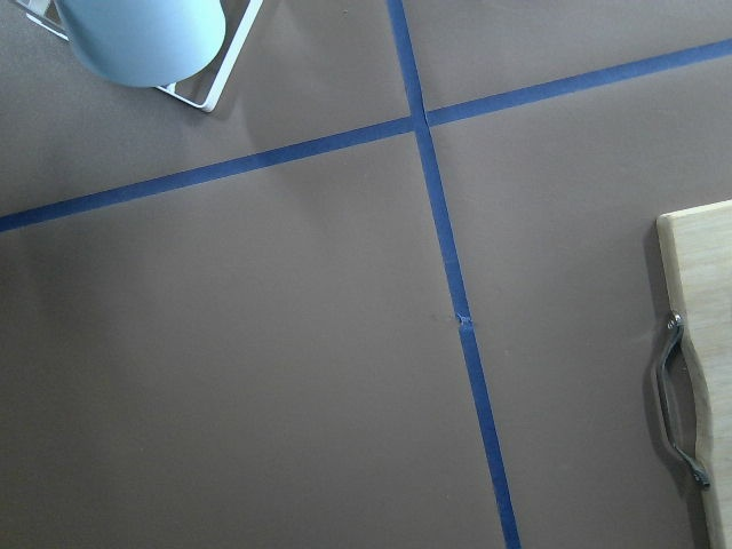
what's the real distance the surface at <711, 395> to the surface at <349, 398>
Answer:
22.9 cm
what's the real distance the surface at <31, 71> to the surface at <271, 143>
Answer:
16.9 cm
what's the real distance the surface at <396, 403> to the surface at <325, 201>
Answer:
14.2 cm
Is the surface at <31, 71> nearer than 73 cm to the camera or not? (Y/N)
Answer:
Y
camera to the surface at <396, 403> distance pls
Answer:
35.7 cm
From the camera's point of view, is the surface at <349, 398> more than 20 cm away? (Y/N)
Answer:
Y
